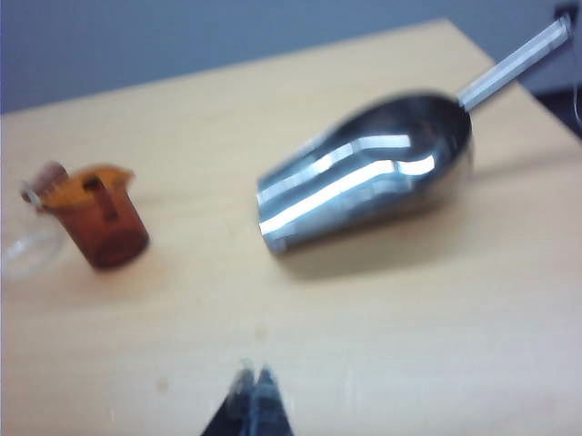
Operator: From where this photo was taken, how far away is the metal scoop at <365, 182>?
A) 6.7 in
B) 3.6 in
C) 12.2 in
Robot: C)
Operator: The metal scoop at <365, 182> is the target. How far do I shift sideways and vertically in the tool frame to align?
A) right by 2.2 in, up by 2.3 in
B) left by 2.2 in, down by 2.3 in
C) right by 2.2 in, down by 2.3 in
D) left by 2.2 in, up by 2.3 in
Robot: C)
